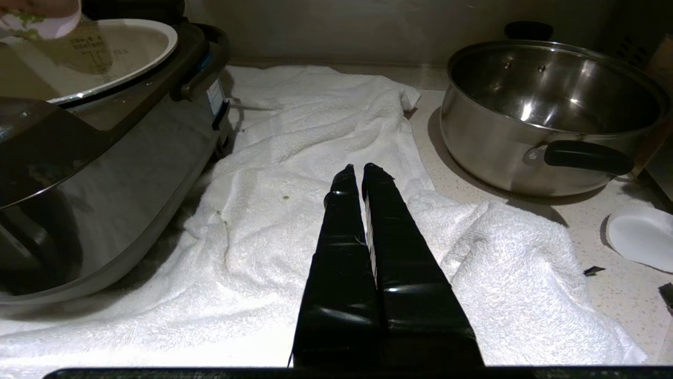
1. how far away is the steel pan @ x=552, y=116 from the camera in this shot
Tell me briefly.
Seen from the camera, the steel pan @ x=552, y=116 lies at a depth of 47.7 cm.
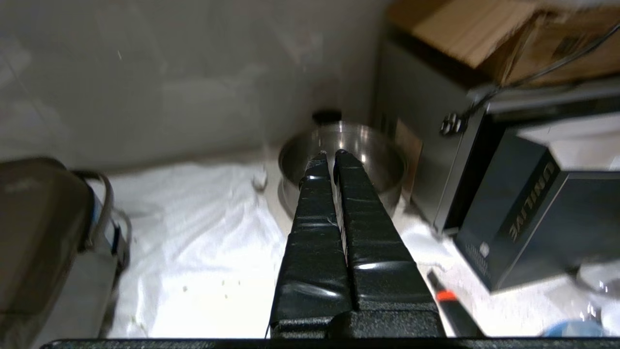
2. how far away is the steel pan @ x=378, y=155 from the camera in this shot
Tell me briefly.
Seen from the camera, the steel pan @ x=378, y=155 lies at a depth of 64.7 cm.
